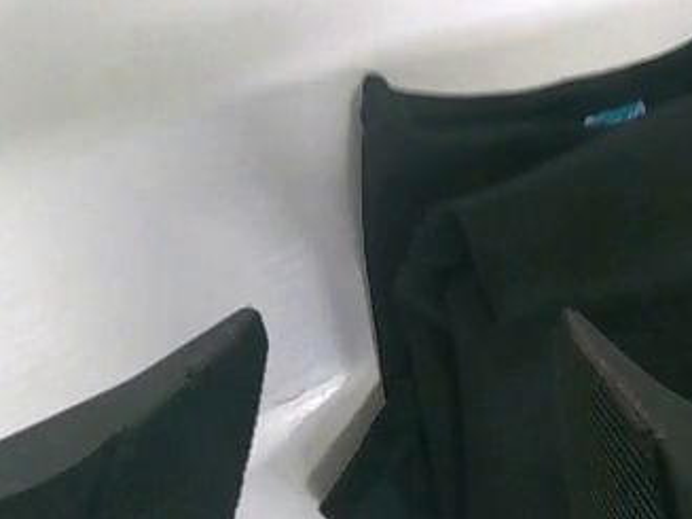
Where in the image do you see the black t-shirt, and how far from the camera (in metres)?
(650, 263), 0.204 metres

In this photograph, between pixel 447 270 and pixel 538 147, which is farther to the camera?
pixel 538 147

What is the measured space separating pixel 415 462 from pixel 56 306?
10.6 centimetres

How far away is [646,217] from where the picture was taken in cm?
20.7

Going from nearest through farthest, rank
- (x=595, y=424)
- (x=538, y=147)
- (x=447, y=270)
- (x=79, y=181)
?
(x=595, y=424)
(x=79, y=181)
(x=447, y=270)
(x=538, y=147)

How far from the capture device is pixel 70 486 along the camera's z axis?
0.078 m

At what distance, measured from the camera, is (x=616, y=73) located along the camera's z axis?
25.6 cm

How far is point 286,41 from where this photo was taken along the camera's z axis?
211 millimetres

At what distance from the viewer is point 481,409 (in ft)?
0.773

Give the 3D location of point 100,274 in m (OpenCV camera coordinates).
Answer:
(-0.057, 0.003, 0.202)

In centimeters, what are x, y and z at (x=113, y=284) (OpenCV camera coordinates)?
(-5.4, 0.6, 20.4)

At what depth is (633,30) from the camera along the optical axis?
0.850 feet

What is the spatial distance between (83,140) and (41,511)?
0.447 feet

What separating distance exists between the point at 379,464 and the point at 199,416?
132 mm

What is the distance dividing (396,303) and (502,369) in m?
0.036

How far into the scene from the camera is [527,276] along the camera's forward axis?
0.199 m

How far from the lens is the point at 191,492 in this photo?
0.363 feet

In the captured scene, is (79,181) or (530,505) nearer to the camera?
(79,181)
